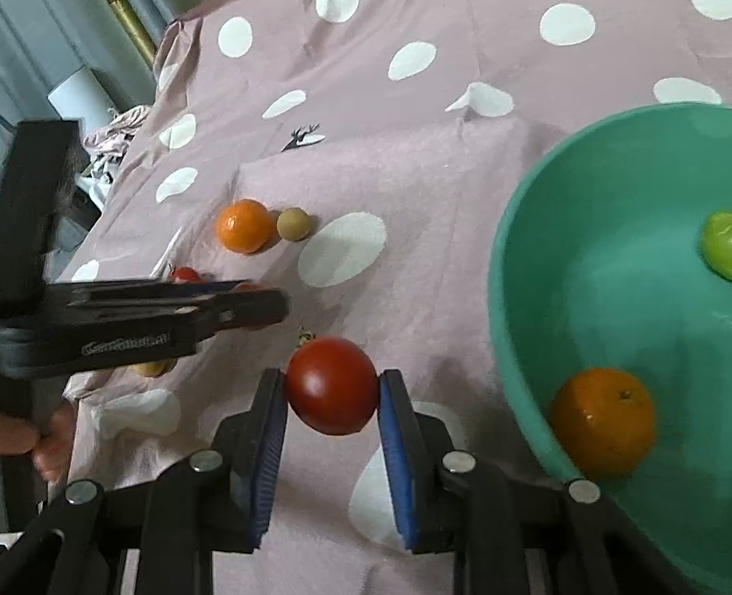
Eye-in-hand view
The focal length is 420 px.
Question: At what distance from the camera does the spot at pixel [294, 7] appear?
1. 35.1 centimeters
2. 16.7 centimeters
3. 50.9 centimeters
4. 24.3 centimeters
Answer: 3.

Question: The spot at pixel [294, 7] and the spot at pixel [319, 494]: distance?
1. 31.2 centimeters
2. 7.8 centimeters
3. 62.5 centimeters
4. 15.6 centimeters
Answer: 3.

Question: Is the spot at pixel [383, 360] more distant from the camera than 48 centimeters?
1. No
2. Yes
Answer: 1.

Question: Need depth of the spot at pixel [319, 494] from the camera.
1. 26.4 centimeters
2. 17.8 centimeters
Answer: 2.

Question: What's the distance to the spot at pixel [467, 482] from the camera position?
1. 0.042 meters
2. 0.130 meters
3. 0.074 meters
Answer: 3.

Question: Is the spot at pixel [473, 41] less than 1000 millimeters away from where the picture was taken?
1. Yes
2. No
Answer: 1.

